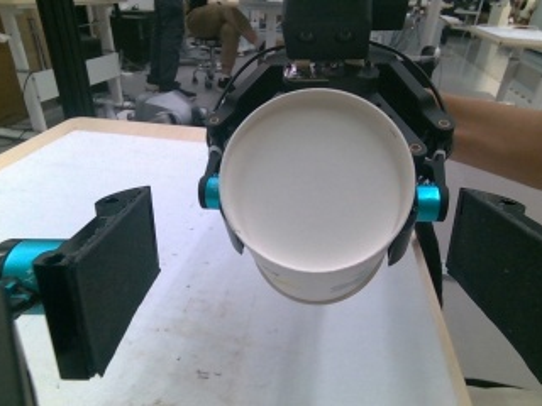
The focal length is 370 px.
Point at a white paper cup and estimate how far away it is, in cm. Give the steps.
Pixel: (317, 181)
Edges: (245, 242), (400, 136)
Size in the image = √((400 - 245)² + (242 - 136)²) = 188 px
Real size ≈ 6.0 cm
Depth = focal length × real size / size in the image = 370 × 6.0 / 188 = 11.8 cm
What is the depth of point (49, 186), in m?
0.439
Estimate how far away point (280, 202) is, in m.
0.129
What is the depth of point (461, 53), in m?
4.109
